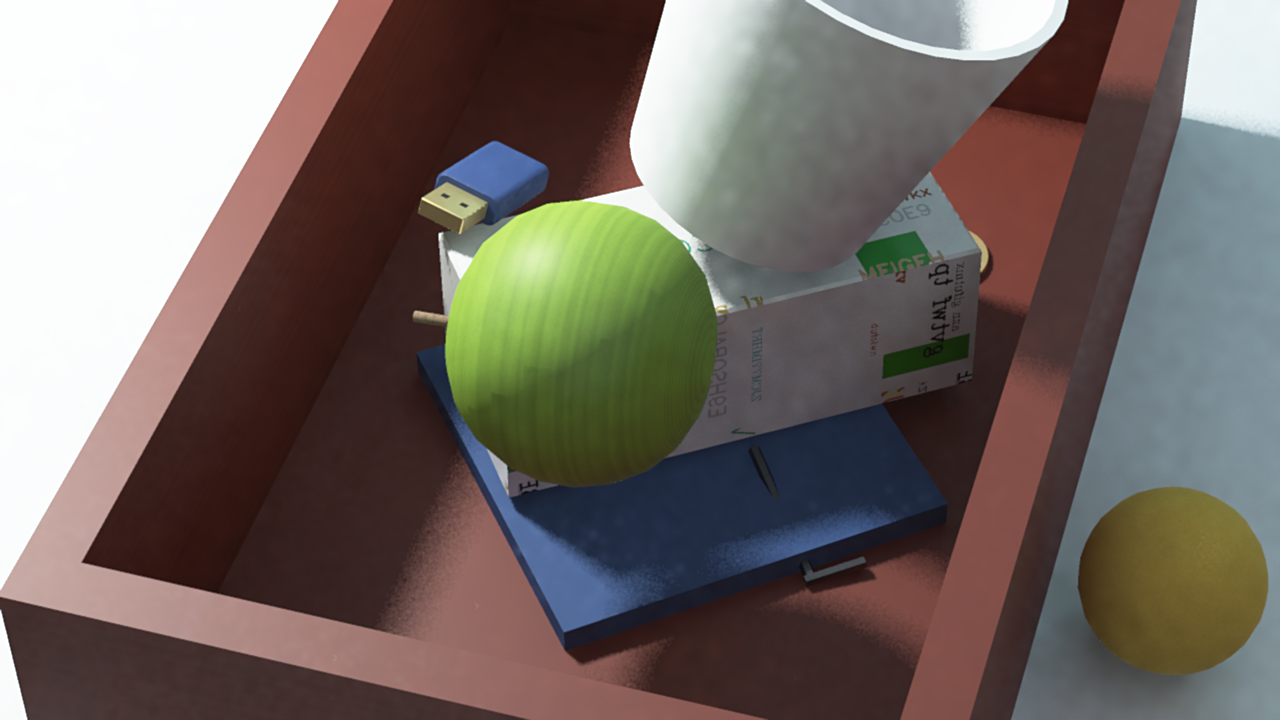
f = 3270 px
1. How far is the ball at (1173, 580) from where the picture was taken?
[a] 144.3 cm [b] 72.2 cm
[b]
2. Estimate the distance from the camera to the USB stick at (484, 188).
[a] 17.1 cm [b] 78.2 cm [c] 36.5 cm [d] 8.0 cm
[b]
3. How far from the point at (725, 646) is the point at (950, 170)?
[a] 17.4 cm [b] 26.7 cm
[a]
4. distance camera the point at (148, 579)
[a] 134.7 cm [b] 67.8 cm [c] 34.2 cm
[b]
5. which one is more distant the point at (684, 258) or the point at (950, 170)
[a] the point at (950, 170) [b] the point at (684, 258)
[a]
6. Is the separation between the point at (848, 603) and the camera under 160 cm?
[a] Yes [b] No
[a]
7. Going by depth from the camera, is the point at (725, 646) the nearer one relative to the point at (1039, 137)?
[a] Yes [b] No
[a]
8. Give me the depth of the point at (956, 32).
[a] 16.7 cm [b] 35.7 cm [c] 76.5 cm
[c]
